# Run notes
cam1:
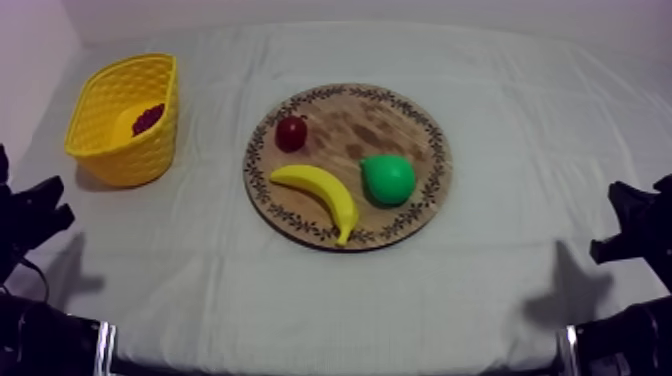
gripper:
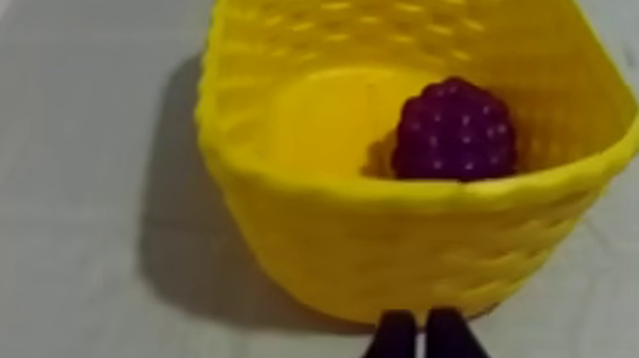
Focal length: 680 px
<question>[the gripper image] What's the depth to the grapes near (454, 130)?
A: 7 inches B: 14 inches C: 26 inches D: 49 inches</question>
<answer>B: 14 inches</answer>
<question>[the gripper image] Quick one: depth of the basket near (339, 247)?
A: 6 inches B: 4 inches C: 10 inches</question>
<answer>C: 10 inches</answer>
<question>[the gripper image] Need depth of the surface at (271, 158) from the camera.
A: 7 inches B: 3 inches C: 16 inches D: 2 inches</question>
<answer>C: 16 inches</answer>
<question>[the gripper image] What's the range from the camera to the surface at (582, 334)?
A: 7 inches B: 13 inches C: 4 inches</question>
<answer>B: 13 inches</answer>
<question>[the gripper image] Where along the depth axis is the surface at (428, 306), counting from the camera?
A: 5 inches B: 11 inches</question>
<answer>B: 11 inches</answer>
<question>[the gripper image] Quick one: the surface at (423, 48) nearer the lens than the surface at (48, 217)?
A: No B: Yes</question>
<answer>A: No</answer>
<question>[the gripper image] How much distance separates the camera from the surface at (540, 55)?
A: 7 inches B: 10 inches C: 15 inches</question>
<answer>C: 15 inches</answer>
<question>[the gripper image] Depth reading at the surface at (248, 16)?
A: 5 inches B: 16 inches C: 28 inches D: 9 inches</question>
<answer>B: 16 inches</answer>
